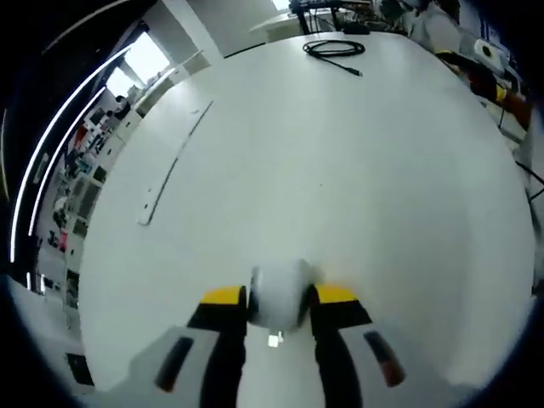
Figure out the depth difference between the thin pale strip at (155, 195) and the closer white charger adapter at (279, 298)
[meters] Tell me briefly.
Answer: I'd say 0.174 metres.
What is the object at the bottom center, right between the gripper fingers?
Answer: It's a small, blurry white block-like object, possibly a charger adapter.
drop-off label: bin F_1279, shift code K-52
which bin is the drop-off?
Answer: The drop-off is bin F_1279.
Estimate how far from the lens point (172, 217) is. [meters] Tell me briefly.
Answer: The camera is 0.216 metres from point (172, 217).
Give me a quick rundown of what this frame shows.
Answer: A wrist-camera view of a gripper with yellow-tipped fingers around a small white object over a big white table, with a thin strip and a black cable on it and a cluttered room behind.
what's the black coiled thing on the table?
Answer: It's a black cable, loosely coiled with one end sticking out.
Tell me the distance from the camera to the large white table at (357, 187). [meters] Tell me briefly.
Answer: About 0.147 metres.
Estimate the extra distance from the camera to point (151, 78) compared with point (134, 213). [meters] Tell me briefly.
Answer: Something like 2.707 metres.
